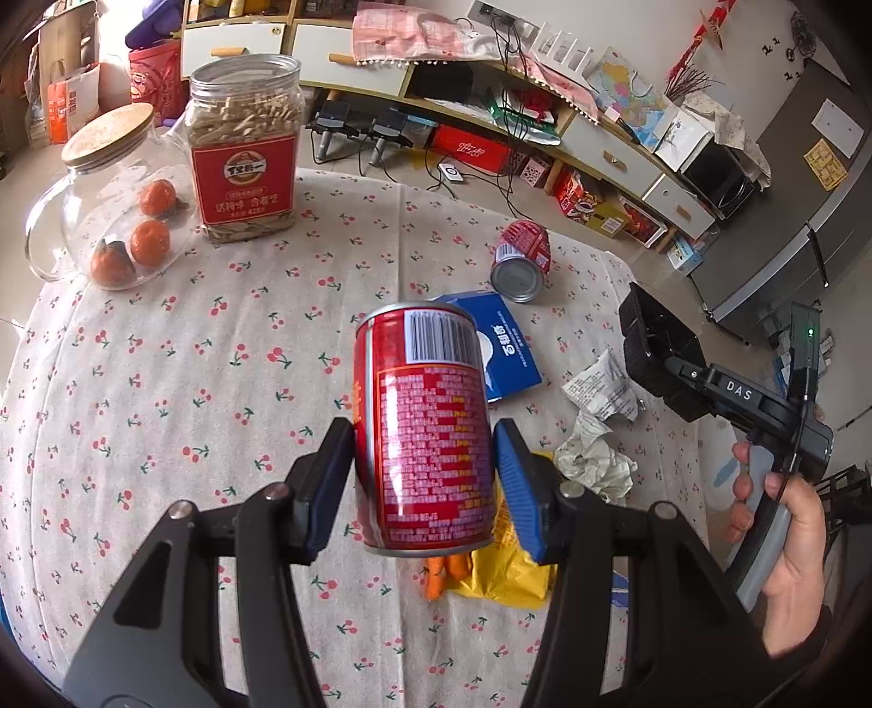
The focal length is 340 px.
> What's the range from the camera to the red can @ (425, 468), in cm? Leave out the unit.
9.4
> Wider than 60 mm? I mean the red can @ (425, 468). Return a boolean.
false
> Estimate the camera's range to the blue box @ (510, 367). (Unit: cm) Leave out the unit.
26.1
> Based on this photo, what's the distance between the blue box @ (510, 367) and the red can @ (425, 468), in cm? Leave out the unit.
18.2
